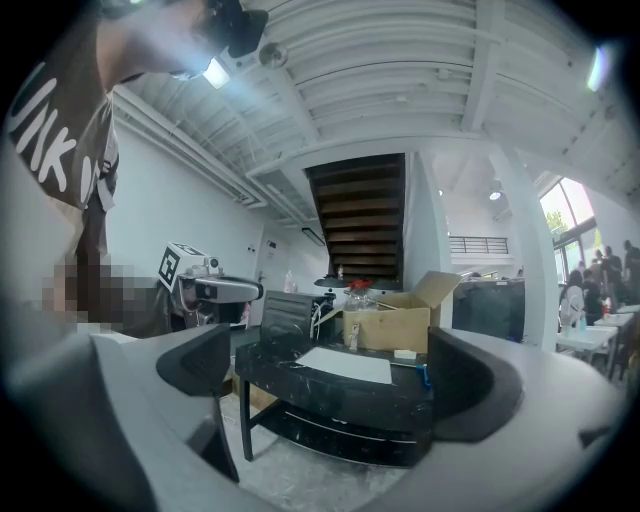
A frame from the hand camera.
If you stretched a string from the spot at [454, 294] straight to the spot at [238, 176], how long would it be? In meters, please.
Answer:
2.92
Given the spot at [406, 226] and the spot at [434, 137], return the one farther from the camera.
Answer:
spot at [406, 226]
Camera-to-spot at [279, 330] range? In meters, please.
Answer:
1.24
The spot at [454, 294] and the spot at [429, 301]: which one is nearer to the camera?
Answer:
spot at [429, 301]
For this image, determine the depth of the spot at [250, 230]. In meters, please.
Answer:
2.69
